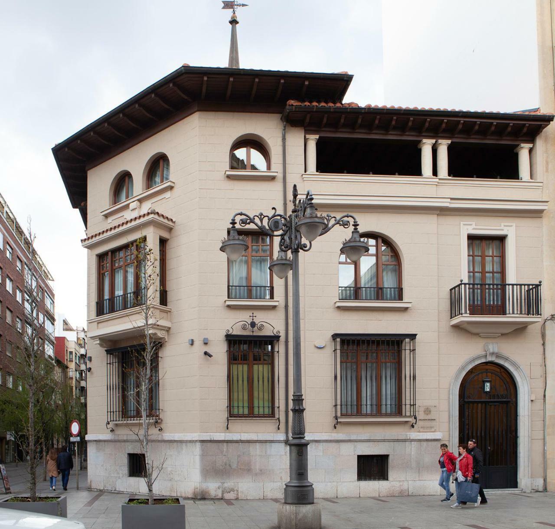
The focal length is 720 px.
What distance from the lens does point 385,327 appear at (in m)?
19.7

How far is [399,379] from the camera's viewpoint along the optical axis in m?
19.7

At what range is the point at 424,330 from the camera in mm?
19828

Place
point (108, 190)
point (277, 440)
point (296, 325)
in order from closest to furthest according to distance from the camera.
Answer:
point (296, 325) < point (277, 440) < point (108, 190)

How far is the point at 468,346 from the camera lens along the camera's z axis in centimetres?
2006

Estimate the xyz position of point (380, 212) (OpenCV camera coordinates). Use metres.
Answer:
(2.88, -1.46, 20.22)

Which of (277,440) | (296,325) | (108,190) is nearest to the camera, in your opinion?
(296,325)

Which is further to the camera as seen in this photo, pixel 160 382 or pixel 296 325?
pixel 160 382

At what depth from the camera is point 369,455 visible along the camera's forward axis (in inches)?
755

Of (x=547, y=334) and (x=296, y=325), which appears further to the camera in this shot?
(x=547, y=334)

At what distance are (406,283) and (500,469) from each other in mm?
5698

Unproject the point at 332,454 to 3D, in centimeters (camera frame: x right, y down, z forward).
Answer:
(144, 498, 1892)

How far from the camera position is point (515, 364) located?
2012 centimetres

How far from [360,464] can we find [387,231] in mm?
6377

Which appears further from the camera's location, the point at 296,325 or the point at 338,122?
the point at 338,122

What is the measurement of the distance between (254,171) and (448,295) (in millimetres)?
6457

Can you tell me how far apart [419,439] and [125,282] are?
30.5 feet

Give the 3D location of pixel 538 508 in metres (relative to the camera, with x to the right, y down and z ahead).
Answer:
(5.96, 5.57, 16.41)

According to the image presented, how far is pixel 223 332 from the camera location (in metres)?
19.3

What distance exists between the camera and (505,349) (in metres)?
20.1

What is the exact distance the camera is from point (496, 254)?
2084 centimetres

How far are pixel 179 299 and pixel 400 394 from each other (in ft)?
21.7

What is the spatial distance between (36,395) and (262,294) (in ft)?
21.0
